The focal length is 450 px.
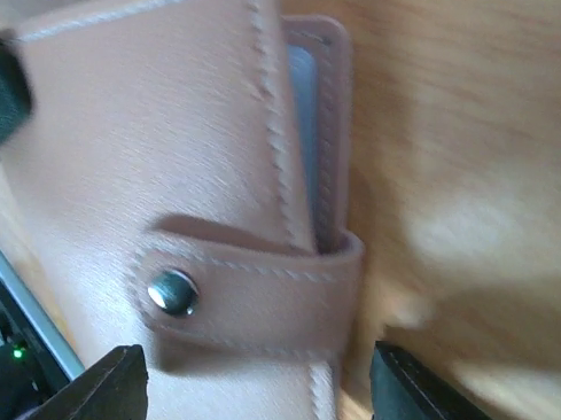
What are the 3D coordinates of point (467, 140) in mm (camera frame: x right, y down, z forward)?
(28, -10, 68)

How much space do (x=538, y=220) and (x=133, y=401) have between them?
7.4 centimetres

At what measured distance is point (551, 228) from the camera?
2.54 inches

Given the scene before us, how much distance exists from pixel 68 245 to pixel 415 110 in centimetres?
7.9

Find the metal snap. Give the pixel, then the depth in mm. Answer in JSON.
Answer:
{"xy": [173, 290], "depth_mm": 88}

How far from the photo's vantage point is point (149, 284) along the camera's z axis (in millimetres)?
90

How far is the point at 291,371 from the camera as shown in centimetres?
9.2

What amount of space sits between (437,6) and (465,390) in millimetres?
66

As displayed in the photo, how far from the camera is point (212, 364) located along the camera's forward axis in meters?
0.098

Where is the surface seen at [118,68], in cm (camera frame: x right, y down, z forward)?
(-2.8, -2.4, 7.6)

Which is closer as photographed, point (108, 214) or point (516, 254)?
point (516, 254)

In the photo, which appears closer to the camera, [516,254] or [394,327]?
[516,254]

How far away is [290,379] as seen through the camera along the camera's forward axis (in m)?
0.093

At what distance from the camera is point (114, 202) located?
0.089 meters

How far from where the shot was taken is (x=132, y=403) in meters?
0.083

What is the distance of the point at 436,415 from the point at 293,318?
0.029 m

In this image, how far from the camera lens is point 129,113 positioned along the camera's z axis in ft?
0.260
